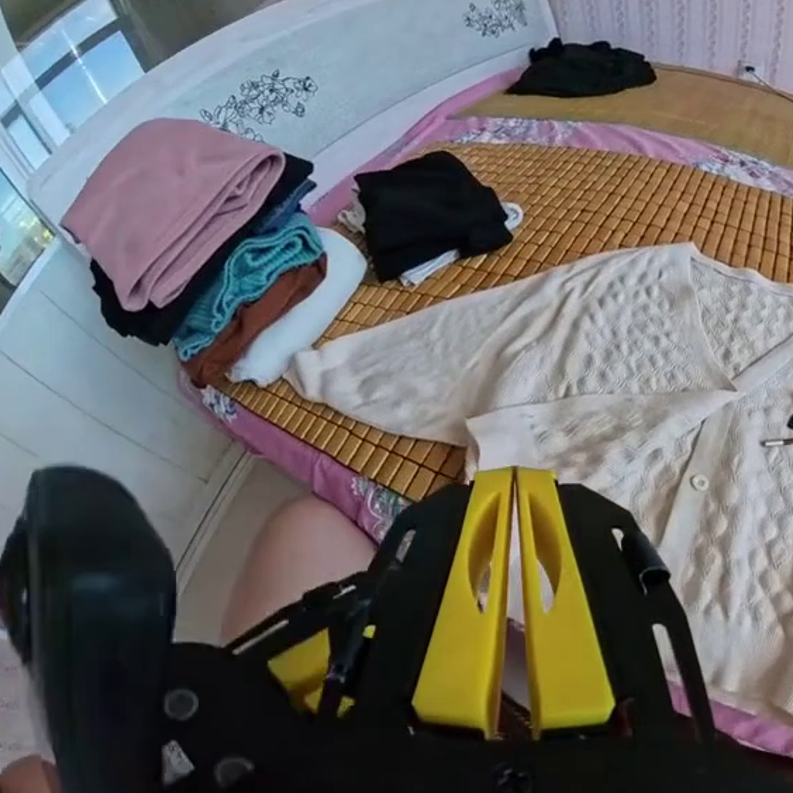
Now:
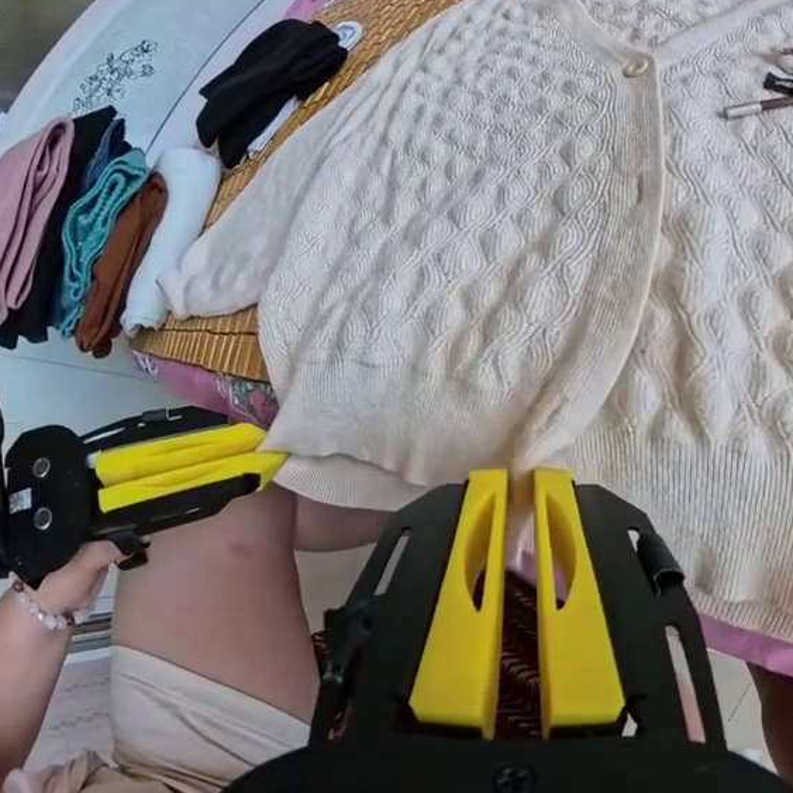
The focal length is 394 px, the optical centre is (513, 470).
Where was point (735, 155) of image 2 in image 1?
[763, 472]
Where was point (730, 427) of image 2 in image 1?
[738, 612]
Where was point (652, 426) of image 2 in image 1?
[707, 606]
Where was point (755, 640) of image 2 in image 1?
[732, 713]
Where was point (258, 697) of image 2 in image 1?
hidden
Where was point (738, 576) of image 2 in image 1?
[731, 679]
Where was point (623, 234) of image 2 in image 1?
[705, 510]
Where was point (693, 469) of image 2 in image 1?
[719, 629]
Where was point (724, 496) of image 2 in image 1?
[730, 642]
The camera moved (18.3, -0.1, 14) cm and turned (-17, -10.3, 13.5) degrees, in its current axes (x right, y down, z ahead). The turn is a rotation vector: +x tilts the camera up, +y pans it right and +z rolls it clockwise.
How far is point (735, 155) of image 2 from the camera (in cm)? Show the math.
Match in image 1: (763, 472)
Lens distortion: too large to triangulate
Depth ≈ 14.4 cm
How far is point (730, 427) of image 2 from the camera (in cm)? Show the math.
Match in image 1: (738, 612)
Lens distortion: too large to triangulate
Depth ≈ 14.3 cm
